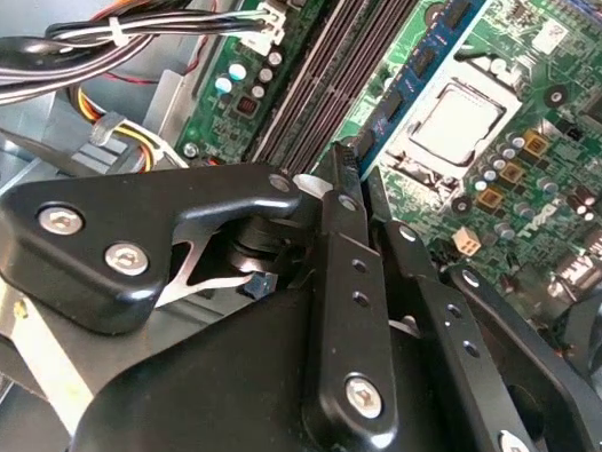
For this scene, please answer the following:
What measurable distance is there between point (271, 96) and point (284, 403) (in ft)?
0.58

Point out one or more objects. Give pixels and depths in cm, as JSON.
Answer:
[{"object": "green motherboard", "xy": [569, 166], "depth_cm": 24.2}]

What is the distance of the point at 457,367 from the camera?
0.08 m

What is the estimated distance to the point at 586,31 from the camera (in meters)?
0.20

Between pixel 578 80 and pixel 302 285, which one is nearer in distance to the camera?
pixel 302 285

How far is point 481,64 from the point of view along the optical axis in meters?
0.21

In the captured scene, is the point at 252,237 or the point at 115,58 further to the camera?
the point at 115,58

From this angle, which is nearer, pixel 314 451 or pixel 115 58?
pixel 314 451

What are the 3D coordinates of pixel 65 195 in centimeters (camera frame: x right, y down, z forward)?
(-4.1, -0.5, 8.0)

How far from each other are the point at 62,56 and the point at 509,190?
22.5cm

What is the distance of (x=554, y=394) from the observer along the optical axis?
93 millimetres

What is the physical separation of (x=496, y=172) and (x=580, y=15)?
0.274ft

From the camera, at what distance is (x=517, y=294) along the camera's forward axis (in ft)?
0.92

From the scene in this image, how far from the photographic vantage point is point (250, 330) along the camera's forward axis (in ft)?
0.26

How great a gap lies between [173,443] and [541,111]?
0.766 ft

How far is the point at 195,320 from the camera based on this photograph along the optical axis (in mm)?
307

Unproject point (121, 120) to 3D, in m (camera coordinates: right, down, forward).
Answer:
(-0.086, -0.050, 0.216)

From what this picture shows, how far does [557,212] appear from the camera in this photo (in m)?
0.26
